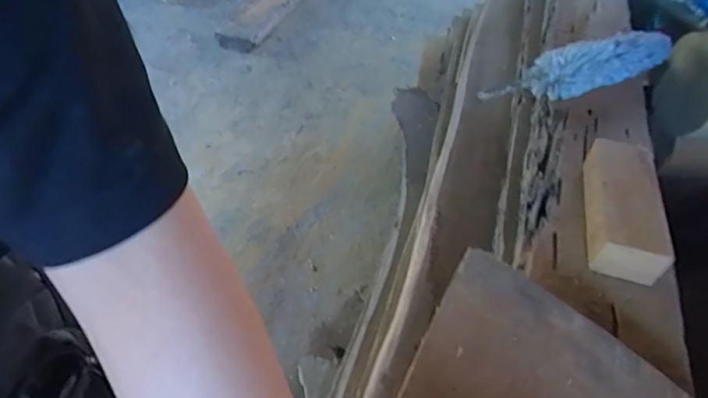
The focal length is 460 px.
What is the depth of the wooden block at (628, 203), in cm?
46.0
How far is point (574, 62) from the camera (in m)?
0.618
